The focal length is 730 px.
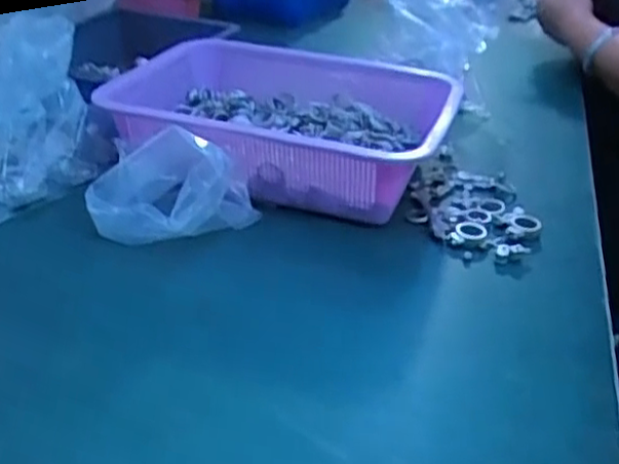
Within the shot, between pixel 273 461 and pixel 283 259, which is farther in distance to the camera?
pixel 283 259

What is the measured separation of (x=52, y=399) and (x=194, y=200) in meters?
0.20

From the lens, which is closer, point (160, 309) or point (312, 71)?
point (160, 309)

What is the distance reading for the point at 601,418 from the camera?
42.9cm

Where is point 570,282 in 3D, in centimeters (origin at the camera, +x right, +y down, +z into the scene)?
(19.3, 3.8, 54.3)

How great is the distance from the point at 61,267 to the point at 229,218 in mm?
138

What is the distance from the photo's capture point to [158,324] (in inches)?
19.74

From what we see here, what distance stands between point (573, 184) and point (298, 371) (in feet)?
1.12

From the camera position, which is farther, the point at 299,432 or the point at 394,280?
the point at 394,280

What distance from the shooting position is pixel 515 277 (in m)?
0.55

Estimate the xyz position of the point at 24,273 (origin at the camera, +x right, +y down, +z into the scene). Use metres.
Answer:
(-0.213, 0.031, 0.541)

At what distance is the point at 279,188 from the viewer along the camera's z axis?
61.5 cm

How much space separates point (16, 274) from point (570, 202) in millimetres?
454

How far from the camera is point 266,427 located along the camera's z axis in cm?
41.6

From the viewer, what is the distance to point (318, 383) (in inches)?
17.82

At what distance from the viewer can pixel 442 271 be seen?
1.811ft

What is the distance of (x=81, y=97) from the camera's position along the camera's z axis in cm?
67.3

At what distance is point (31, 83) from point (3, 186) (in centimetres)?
10.4

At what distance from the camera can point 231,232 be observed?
1.954 feet

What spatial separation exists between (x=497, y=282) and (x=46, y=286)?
33.0 cm

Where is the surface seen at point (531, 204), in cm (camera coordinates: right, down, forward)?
(18.5, -2.3, 61.4)

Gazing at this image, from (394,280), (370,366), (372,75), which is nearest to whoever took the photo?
(370,366)

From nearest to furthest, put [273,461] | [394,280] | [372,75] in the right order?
[273,461], [394,280], [372,75]
